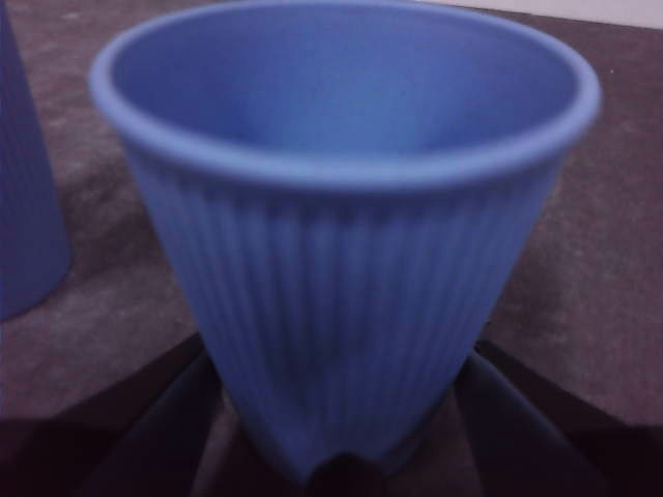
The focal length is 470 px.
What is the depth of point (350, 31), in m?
0.103
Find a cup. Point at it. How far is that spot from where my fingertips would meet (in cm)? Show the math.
Where the fingertips would meet: at (339, 336), depth ~ 13.4 cm
Cup: at (341, 238), depth ~ 5.8 cm
Forward = object depth - fingertip depth = 5.8 - 13.4 = -7.6 cm
Right of the fingertips ~ 0.0 cm
Down from the fingertips ~ -2.7 cm
Total distance = sqrt(forward**2 + right**2 + down**2) = sqrt((-7.6)**2 + 0.0**2 + (-2.7)**2) = 8.1 cm
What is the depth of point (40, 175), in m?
0.152
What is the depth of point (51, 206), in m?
0.161
